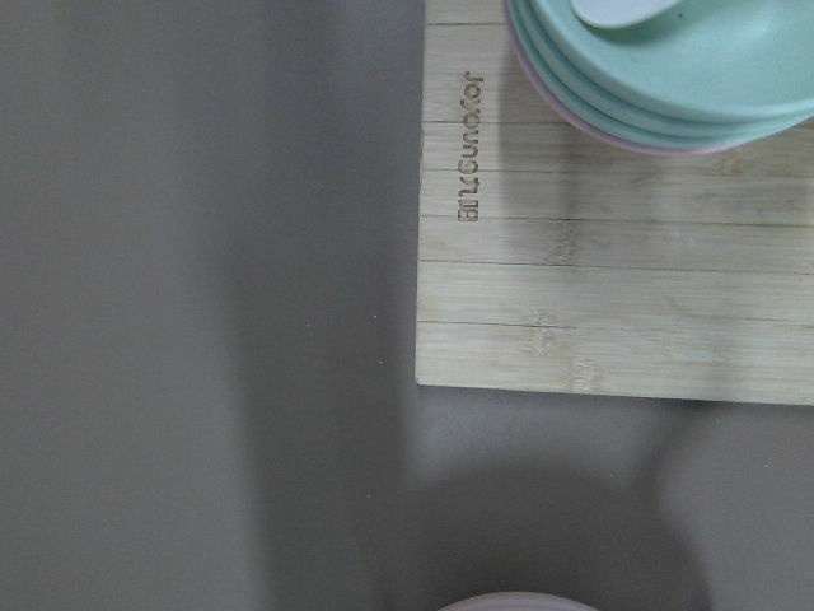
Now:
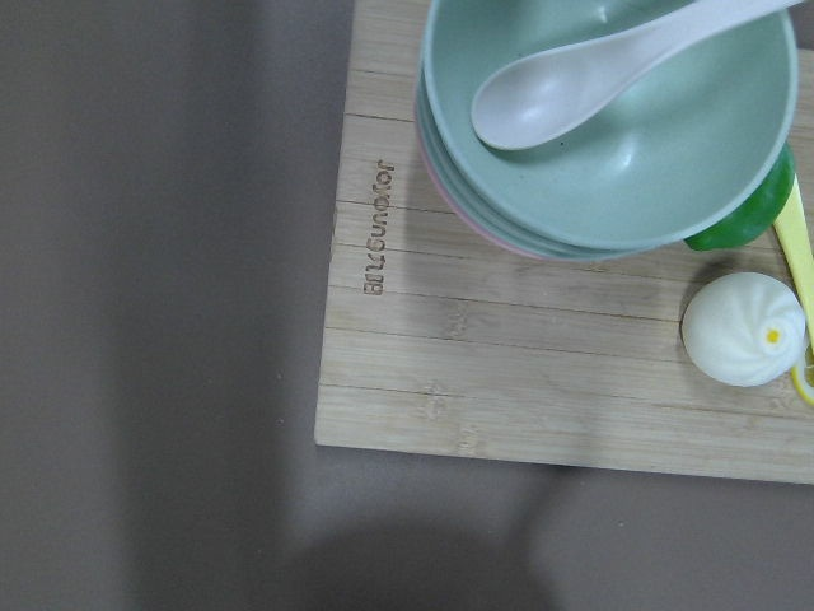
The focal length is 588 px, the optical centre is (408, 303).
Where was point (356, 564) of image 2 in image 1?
[468, 508]
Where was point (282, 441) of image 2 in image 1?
[384, 382]
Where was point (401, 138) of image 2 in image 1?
[489, 43]
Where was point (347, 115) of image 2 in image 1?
[428, 25]
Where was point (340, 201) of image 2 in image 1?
[426, 122]
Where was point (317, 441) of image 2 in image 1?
[418, 380]
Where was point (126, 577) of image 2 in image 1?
[244, 519]
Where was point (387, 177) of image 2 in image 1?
[476, 90]
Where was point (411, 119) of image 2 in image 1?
[499, 20]
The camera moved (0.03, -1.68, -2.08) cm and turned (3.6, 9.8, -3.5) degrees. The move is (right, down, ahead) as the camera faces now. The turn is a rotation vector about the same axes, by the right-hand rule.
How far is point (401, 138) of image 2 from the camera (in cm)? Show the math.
In image 1: (489, 43)
Lens distortion: small
Without the rotation = (489, 43) rotated by (-3.6, -9.8, 3.5) degrees = (401, 91)
Shift in y = 91 - 138 = -47 px
Pixels from centre = 91 - 303 = -212 px
Depth = (focal length · move down - pixels from centre · move ahead) / shift = (588 · (-1.68) - (-212) · (-2.08)) / (-47) = (-987.84 - 440.96) / (-47) = -1428.8 / (-47) = 30.4 cm
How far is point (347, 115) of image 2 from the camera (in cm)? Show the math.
In image 1: (428, 25)
Lens distortion: small
Without the rotation = (428, 25) rotated by (-3.6, -9.8, 3.5) degrees = (343, 66)
Shift in y = 66 - 115 = -49 px
Pixels from centre = 66 - 303 = -237 px
Depth = (focal length · move down - pixels from centre · move ahead) / shift = (588 · (-1.68) - (-237) · (-2.08)) / (-49) = (-987.84 - 492.96) / (-49) = -1480.8 / (-49) = 30.2 cm
